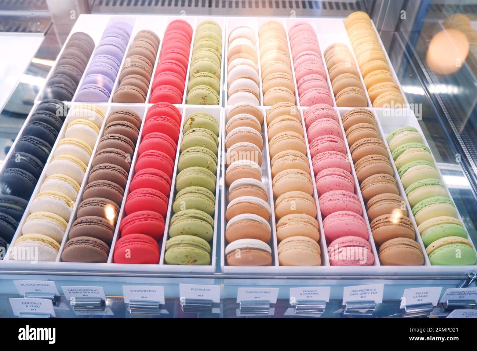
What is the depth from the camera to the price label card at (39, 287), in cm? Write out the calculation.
Edge pixels: (16, 287), (56, 287)
Real span across the view: about 3.9 cm
Apparent span = 56 - 16 = 40 px
Focal length: about 400 px
Depth = focal length * real span / apparent span = 400 * 3.9 / 40 = 39.0 cm
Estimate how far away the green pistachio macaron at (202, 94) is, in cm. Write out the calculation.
Edge pixels: (187, 95), (219, 96)
Real span across the view: about 4.5 cm
Apparent span = sqrt((219 - 187)^2 + (96 - 95)^2) = 32 px
Depth = focal length * real span / apparent span = 400 * 4.5 / 32 = 56.2 cm
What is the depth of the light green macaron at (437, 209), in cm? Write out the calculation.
Edge pixels: (412, 213), (454, 205)
Real span across the view: about 4.7 cm
Apparent span = sqrt((454 - 412)^2 + (213 - 205)^2) = 43 px
Depth = focal length * real span / apparent span = 400 * 4.7 / 43 = 43.7 cm
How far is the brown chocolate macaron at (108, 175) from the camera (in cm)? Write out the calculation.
Edge pixels: (89, 171), (127, 178)
Real span across the view: about 4.5 cm
Apparent span = sqrt((127 - 89)^2 + (178 - 171)^2) = 39 px
Depth = focal length * real span / apparent span = 400 * 4.5 / 39 = 46.2 cm
